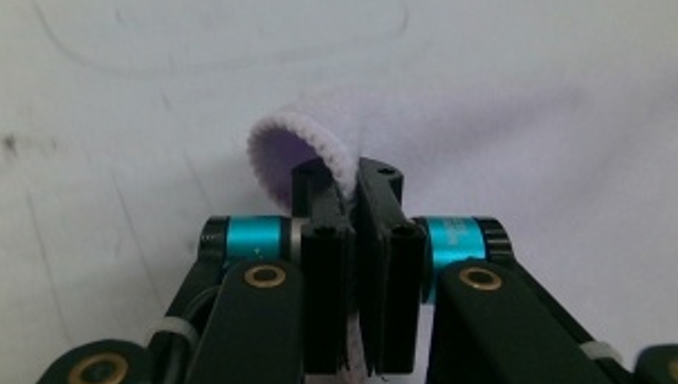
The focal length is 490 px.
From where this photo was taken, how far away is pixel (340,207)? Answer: Pixel (340,207) sits about 3.6 inches away.
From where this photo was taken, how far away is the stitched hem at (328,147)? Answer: The stitched hem at (328,147) sits about 3.9 inches away.
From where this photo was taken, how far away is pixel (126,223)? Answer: Pixel (126,223) sits about 4.5 inches away.
